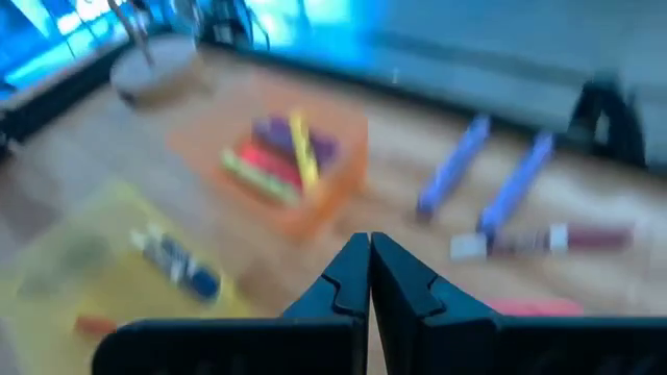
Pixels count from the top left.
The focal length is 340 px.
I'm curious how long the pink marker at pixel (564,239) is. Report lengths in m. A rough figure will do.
0.14m
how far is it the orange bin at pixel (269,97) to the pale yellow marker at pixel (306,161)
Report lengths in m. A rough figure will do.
0.12m
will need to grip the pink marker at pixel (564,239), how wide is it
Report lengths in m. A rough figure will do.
0.02m
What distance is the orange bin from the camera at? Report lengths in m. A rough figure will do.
0.40m
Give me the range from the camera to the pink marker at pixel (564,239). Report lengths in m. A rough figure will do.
0.27m
